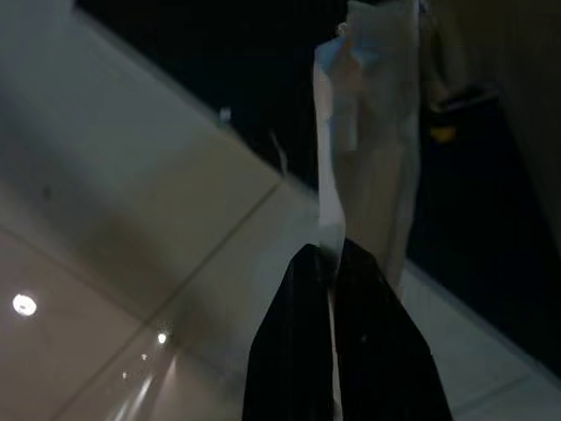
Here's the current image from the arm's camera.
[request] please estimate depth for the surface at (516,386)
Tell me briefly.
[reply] 84.3 cm or so.
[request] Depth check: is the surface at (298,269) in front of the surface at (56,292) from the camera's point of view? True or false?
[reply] true
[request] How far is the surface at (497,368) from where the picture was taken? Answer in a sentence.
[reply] It's 82.2 cm away.
